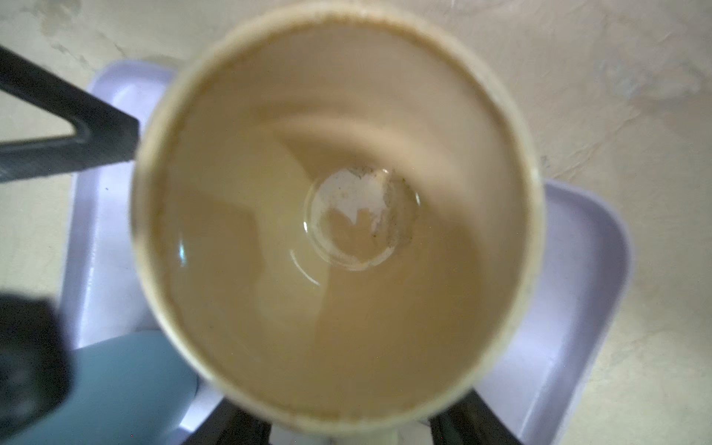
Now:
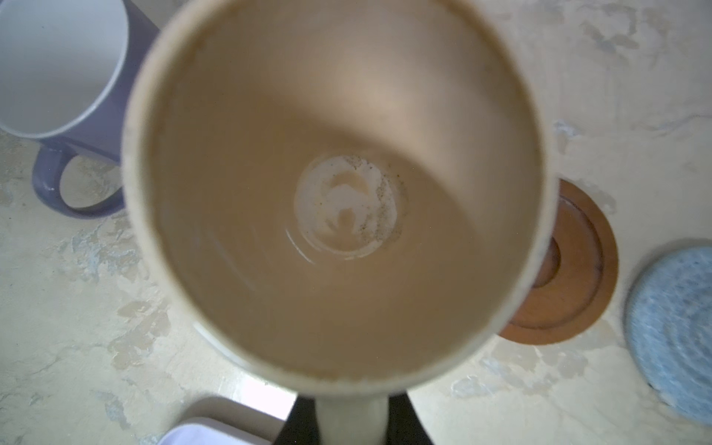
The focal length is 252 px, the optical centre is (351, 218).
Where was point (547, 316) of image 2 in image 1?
out of view
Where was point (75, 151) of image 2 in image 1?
out of view
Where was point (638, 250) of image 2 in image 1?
out of view
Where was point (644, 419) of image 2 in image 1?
out of view
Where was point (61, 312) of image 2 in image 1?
out of view
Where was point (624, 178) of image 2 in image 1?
out of view
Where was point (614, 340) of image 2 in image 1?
out of view
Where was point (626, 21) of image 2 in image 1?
out of view
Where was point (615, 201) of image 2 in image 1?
out of view
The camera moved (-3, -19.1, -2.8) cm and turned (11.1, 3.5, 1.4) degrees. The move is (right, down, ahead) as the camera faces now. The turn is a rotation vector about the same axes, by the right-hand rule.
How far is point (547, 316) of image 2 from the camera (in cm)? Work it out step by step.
Same point in image 1: out of view, so can't triangulate
Depth by eye ~ 16.8 cm
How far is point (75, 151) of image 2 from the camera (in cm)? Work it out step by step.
Same point in image 1: out of view, so can't triangulate
Depth by eye ~ 13.8 cm
